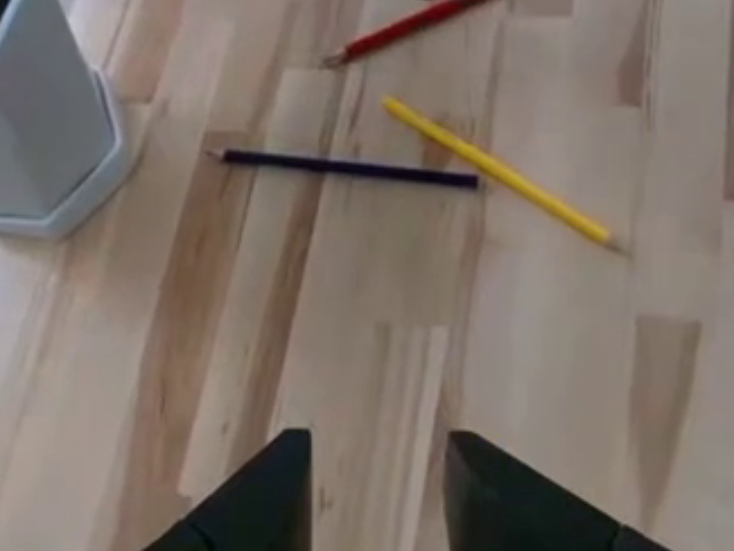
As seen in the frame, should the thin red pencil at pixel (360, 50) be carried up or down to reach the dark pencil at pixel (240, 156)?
down

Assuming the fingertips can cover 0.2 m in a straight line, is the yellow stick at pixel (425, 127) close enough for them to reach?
no

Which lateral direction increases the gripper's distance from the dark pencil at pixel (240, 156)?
right

